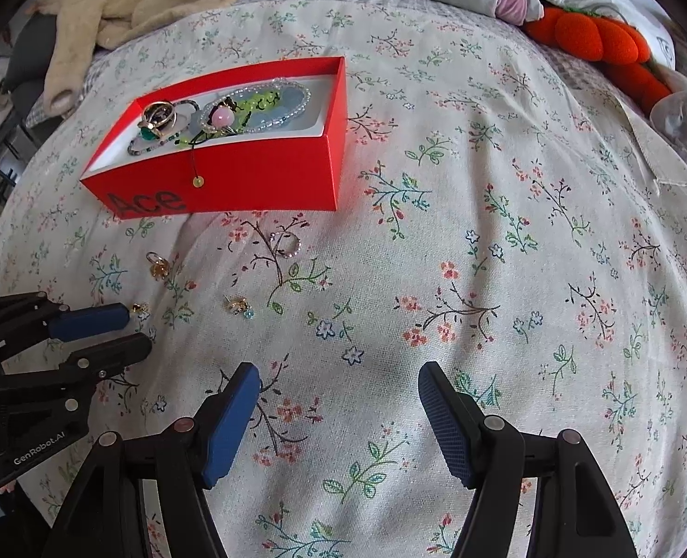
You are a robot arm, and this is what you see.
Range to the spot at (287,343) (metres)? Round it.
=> 0.13
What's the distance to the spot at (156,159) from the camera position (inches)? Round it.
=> 5
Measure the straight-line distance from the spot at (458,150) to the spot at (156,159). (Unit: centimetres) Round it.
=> 20
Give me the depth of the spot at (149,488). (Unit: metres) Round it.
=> 0.10
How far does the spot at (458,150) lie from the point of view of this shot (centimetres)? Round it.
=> 19
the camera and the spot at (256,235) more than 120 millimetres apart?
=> yes
